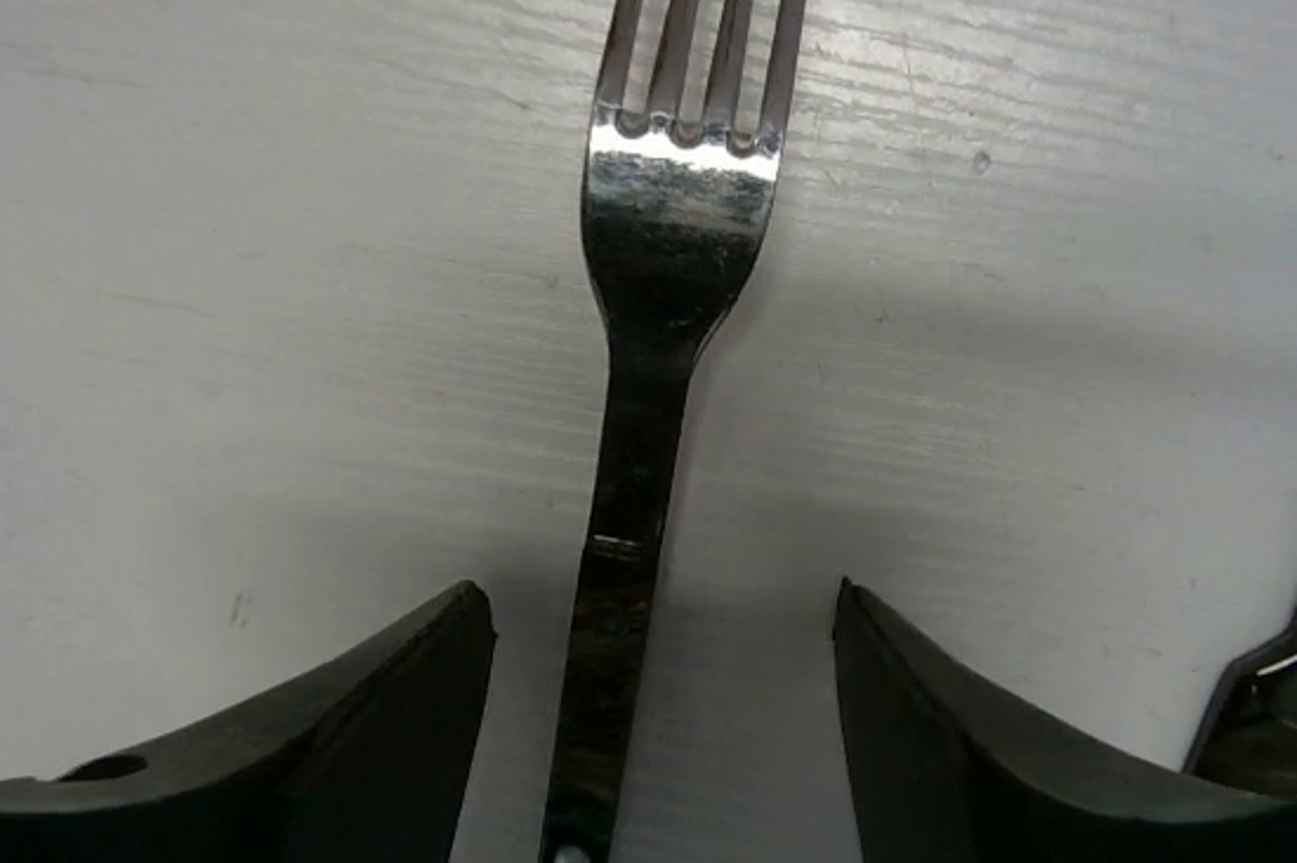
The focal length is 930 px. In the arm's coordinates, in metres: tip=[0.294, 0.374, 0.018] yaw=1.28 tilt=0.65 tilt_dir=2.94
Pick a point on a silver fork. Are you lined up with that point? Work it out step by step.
Silver fork: at (630, 517)
Spot straight below the gripper: (661, 609)
Offset right in the image ≈ -0.004 m
Offset up in the image ≈ 0.017 m
Image right, in the arm's axes = (cos(yaw), sin(yaw)) = (cos(1.28), sin(1.28)) = (0.287, 0.958)
Image up, in the arm's axes = (-sin(yaw), cos(yaw)) = (-0.958, 0.287)
Move = offset right · image right + offset up · image up = -0.004 · (0.287, 0.958) + 0.017 · (-0.958, 0.287) = (-0.017, 0.001) m
Goal = tip + move = (0.294, 0.374) + (-0.017, 0.001) = (0.277, 0.375) m
Length of the move = √((-0.017)² + 0.001²) = 0.017 m
Lined up (within 0.02 m)? 0.017 < 0.02, so yes
